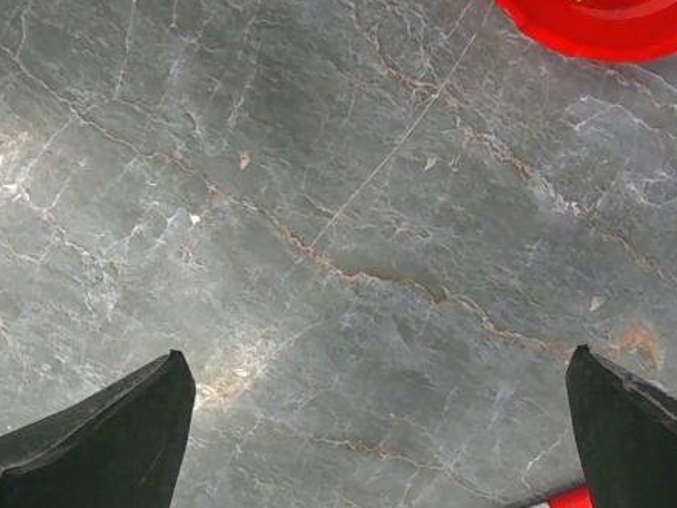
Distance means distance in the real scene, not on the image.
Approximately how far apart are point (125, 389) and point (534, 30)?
134mm

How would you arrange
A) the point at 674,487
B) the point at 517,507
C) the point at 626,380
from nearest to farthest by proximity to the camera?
the point at 674,487, the point at 626,380, the point at 517,507

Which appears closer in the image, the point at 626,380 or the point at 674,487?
the point at 674,487

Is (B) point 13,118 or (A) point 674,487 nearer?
(A) point 674,487

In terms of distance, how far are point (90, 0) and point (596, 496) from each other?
189 mm

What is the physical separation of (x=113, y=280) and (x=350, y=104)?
0.307ft

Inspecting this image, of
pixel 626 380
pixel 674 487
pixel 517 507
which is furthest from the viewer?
pixel 517 507

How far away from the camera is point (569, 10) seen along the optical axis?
17.4 cm

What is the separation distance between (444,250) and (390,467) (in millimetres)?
78

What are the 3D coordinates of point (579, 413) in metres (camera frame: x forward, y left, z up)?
(0.137, -0.051, -0.034)

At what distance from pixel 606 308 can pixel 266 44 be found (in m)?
0.14

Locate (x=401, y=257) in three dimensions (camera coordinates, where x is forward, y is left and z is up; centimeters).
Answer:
(21.4, -2.1, -0.1)

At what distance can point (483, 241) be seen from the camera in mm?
213

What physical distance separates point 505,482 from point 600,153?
117 mm

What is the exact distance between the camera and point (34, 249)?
21.7 centimetres

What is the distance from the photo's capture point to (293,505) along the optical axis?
23.1 cm

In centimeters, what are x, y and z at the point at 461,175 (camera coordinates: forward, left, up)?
(20.9, -3.9, 2.5)

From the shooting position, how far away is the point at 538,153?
208 millimetres

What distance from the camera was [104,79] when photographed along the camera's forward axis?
0.681 ft

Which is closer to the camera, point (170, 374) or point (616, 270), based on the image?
point (170, 374)

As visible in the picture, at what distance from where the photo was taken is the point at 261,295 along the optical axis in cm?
21.8

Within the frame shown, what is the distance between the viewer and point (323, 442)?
226 millimetres

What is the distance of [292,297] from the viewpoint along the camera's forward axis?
21.8cm
